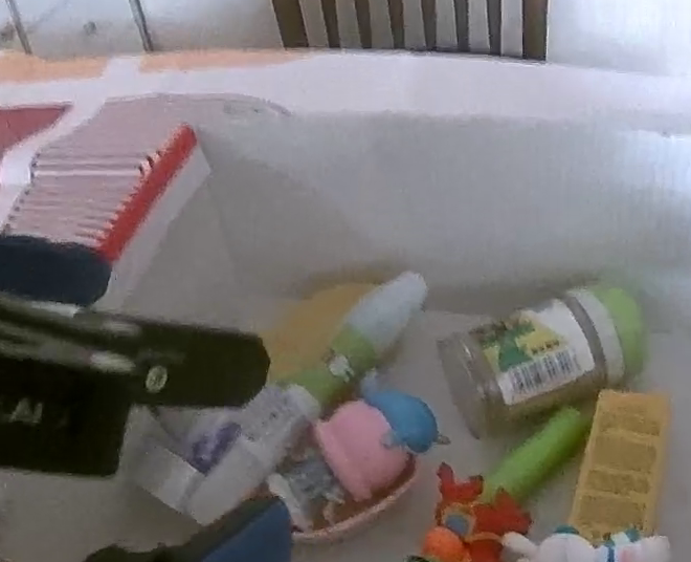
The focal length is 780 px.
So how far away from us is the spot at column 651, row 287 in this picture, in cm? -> Roughly 33.2 cm from the viewpoint.
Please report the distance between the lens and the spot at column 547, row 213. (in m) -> Maybe 0.325 m.
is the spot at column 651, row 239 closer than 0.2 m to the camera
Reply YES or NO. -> NO.
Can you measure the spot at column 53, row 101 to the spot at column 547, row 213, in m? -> About 0.492 m.
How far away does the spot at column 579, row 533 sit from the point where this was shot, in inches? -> Somewhere near 10.0 in.
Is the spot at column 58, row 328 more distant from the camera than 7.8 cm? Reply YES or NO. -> YES.
